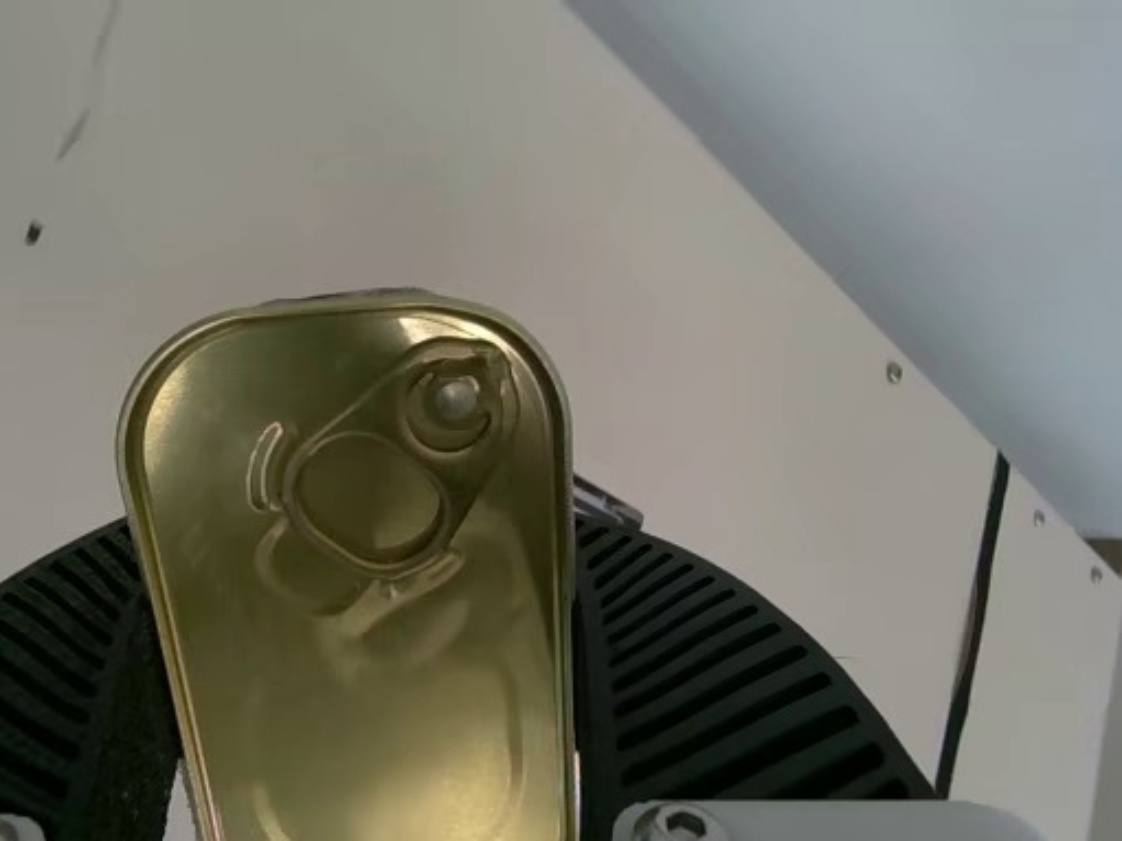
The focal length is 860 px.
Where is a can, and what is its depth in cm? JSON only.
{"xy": [345, 477], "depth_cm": 10.6}
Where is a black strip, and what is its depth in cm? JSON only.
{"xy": [1000, 471], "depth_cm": 65.7}
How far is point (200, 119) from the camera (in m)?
0.298
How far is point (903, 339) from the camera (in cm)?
62.2
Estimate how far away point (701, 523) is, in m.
0.452
